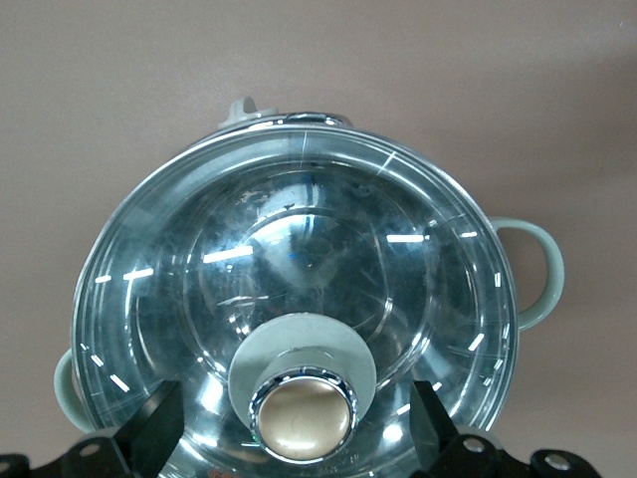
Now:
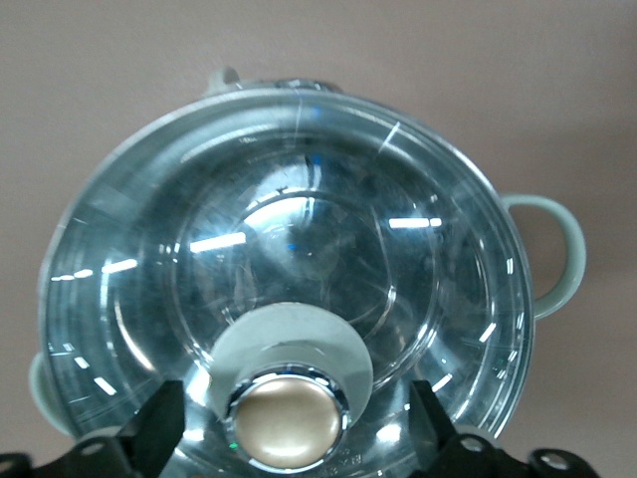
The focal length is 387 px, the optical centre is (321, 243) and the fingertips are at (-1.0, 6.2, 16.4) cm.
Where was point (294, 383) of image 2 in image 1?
[310, 383]
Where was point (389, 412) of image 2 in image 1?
[390, 412]
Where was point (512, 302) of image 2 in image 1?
[498, 314]
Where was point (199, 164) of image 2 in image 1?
[214, 186]
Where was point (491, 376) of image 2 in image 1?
[478, 383]
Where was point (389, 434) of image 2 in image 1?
[389, 434]
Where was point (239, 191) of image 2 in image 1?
[248, 208]
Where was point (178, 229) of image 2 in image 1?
[191, 243]
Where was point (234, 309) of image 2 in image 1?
[239, 316]
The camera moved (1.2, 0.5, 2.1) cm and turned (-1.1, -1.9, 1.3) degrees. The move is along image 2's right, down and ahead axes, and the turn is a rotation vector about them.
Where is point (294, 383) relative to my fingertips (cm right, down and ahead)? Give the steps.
Same point in image 1: (310, 383)
Lens distortion: small
With the camera's turn undone = (310, 383) rotated by (1.1, 1.9, -1.3) degrees = (326, 375)
Shift in x = 326 − 294 = 32 px
Pixels from centre = 326 − 321 = 5 px
Depth = (focal length × move right − pixels from centre × move ahead) / shift = (387 × 1.2 − 5 × 2.1) / 32 = (464.4 − 10.5) / 32 = 453.9 / 32 = 14.2 cm
Right of the camera = (x − centre x) × depth / focal length = (294 − 321) × 14.2 / 387 = -1.0 cm
Down from the camera = (y − centre y) × depth / focal length = (383 − 243) × 14.2 / 387 = 5.1 cm
Offset = (right, down, depth) − fingertips = (-1.0, 5.1, 14.2) − (-1.0, 6.2, 16.4) = (0.0, -1.1, -2.2) cm
Between the fingers? maybe
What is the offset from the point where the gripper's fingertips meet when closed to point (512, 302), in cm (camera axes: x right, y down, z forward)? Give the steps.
Same point in image 1: (498, 314)
Lens distortion: small
With the camera's turn undone = (498, 314) rotated by (1.1, 1.9, -1.3) degrees = (515, 303)
Shift in x = 515 − 512 = 3 px, too small to triangulate
Depth by eye ≈ 20.0 cm
Right of the camera = (x − centre x) × depth / focal length = (512 − 321) × 20.0 / 387 = 9.9 cm
Down from the camera = (y − centre y) × depth / focal length = (302 − 243) × 20.0 / 387 = 3.0 cm
Offset = (right, down, depth) − fingertips = (9.9, 3.0, 20.0) − (-1.0, 6.2, 16.4) = (10.9, -3.2, 3.6) cm
Between the fingers? no
